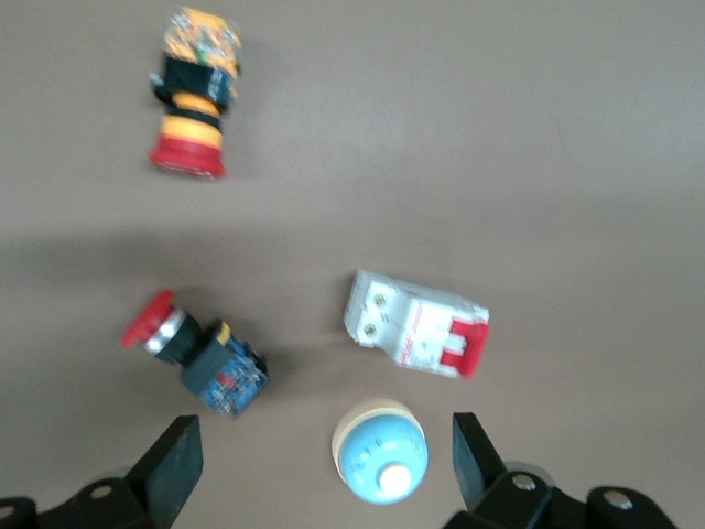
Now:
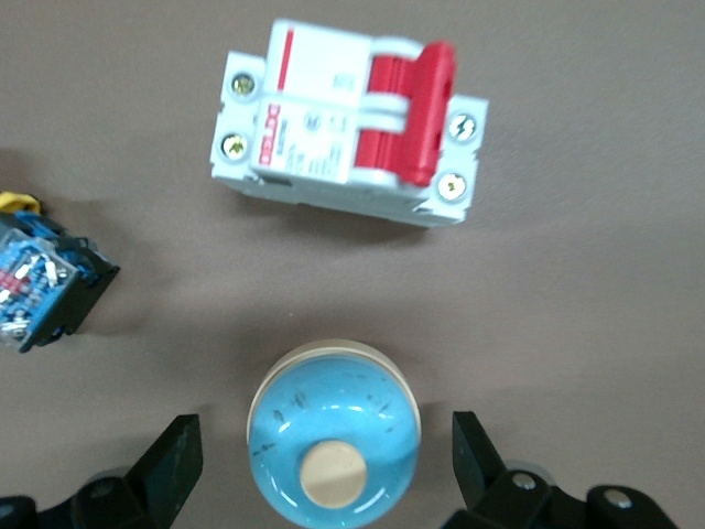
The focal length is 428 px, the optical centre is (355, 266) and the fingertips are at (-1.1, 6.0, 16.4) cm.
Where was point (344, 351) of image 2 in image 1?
[393, 411]
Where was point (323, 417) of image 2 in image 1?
[389, 451]
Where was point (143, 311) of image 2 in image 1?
[276, 384]
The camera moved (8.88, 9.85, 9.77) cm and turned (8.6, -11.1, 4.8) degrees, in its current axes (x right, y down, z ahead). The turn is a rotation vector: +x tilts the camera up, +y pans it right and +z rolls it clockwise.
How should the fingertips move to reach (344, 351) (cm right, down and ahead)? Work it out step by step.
Match in image 1: (393, 411)
Lens distortion: small
Corrected for the turn = (393, 411) rotated by (-8.6, 11.1, -4.8) degrees = (501, 487)
Parallax in x = 501 - 344 = 157 px
Pixels from centre = 501 - 355 = 146 px
Depth = (focal length × move right - pixels from centre × move ahead) / parallax = (428 × 8.88 - 146 × 9.77) / 157 = (3800.64 - 1426.42) / 157 = 2374.22 / 157 = 15.1 cm
Right of the camera = (x - centre x) × depth / focal length = (344 - 355) × 15.1 / 428 = -0.4 cm
Down from the camera = (y - centre y) × depth / focal length = (351 - 266) × 15.1 / 428 = 3.0 cm
From the fingertips = (right, down, depth) - fingertips = (-0.4, 3.0, 15.1) - (-1.1, 6.0, 16.4) = (0.7, -3.0, -1.3) cm
Between the fingers? no
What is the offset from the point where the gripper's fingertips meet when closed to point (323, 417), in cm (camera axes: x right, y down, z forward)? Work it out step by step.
Match in image 1: (389, 451)
Lens distortion: small
Corrected for the turn = (389, 451) rotated by (-8.6, 11.1, -4.8) degrees = (502, 535)
Parallax in x = 502 - 323 = 179 px
Pixels from centre = 502 - 355 = 147 px
Depth = (focal length × move right - pixels from centre × move ahead) / parallax = (428 × 8.88 - 147 × 9.77) / 179 = (3800.64 - 1436.19) / 179 = 2364.45 / 179 = 13.2 cm
Right of the camera = (x - centre x) × depth / focal length = (323 - 355) × 13.2 / 428 = -1.0 cm
Down from the camera = (y - centre y) × depth / focal length = (417 - 266) × 13.2 / 428 = 4.7 cm
From the fingertips = (right, down, depth) - fingertips = (-1.0, 4.7, 13.2) - (-1.1, 6.0, 16.4) = (0.1, -1.3, -3.2) cm
Between the fingers? maybe
